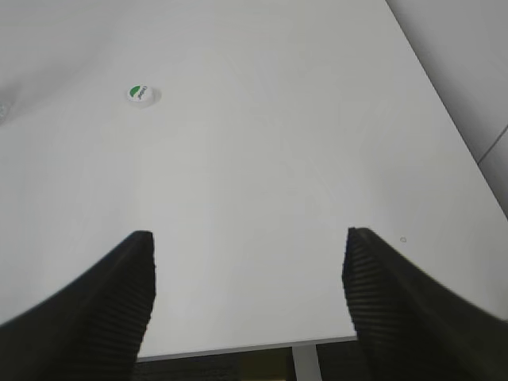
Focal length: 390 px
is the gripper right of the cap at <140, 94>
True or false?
true
